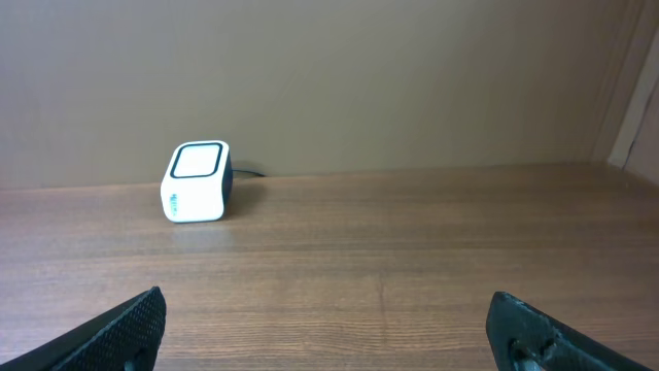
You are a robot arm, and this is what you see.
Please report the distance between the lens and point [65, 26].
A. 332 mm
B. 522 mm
B.
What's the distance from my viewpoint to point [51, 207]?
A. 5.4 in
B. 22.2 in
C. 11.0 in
B.
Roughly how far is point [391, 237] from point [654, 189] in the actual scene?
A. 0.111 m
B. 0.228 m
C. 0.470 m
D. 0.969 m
C.
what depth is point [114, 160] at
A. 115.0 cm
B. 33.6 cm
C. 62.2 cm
C.
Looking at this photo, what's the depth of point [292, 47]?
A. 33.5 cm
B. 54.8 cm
B.
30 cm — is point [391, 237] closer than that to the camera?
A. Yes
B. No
B.
